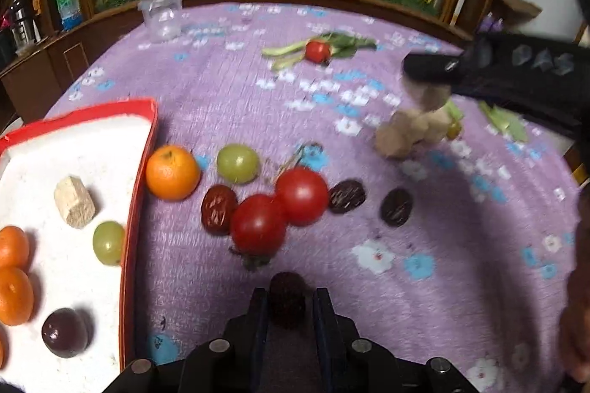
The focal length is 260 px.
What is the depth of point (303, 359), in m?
0.117
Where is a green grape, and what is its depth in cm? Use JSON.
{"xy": [109, 242], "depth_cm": 11.5}
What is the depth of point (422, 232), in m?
0.162
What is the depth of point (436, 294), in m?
0.140
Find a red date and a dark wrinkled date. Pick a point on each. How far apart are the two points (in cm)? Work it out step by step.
Red date: at (219, 215), depth ~ 13.7 cm
Dark wrinkled date: at (288, 298), depth ~ 11.9 cm
Difference in the image plane ~ 5.5 cm
Depth difference = 13.7 - 11.9 = 1.8 cm
Total distance = sqrt(difference in the image plane**2 + depth difference**2) = sqrt(5.5**2 + 1.8**2) = 5.8 cm
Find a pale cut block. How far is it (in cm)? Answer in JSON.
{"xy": [74, 202], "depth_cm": 11.6}
